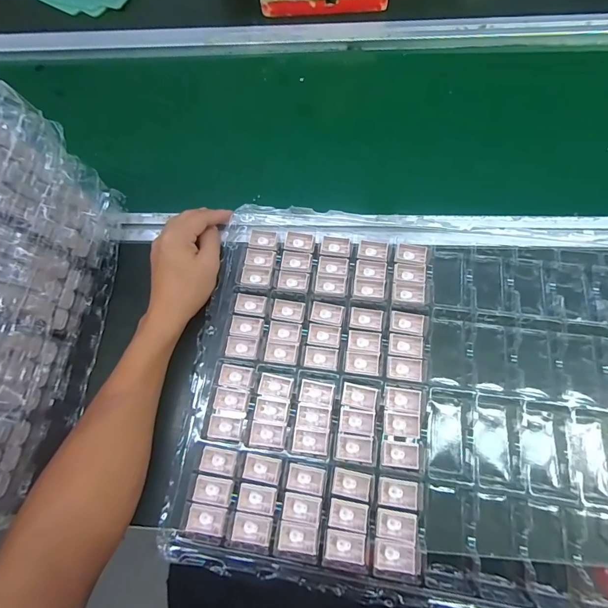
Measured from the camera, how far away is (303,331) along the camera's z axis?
406 mm

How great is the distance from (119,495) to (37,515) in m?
0.06

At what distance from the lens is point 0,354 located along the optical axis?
1.064 ft

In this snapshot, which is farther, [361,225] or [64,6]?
[64,6]

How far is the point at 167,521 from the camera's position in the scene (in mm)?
344

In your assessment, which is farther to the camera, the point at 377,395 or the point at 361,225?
the point at 361,225

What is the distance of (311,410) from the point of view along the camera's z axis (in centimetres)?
38.3

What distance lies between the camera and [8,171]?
0.990ft

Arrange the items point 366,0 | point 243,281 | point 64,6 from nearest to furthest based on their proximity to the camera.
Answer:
point 243,281
point 366,0
point 64,6

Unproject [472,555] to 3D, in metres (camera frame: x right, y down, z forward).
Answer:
(0.141, 0.209, 0.329)

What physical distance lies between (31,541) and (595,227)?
2.010ft

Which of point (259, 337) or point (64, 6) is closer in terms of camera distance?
point (259, 337)

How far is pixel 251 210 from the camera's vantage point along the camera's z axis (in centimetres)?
42.8

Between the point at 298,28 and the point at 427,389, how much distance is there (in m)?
0.56

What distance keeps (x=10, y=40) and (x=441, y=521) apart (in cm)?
96.3

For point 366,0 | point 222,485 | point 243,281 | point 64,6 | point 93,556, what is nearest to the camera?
point 93,556

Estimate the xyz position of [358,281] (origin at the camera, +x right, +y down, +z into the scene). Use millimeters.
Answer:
(62, -26, 417)

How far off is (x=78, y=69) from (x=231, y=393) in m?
0.66

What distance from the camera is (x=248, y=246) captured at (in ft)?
1.43

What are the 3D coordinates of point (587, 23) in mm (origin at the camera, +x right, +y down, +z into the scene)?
(420, -416, 522)

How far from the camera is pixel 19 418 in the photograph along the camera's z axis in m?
0.35

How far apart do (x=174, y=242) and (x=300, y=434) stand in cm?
22.7

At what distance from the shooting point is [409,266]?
0.42 metres
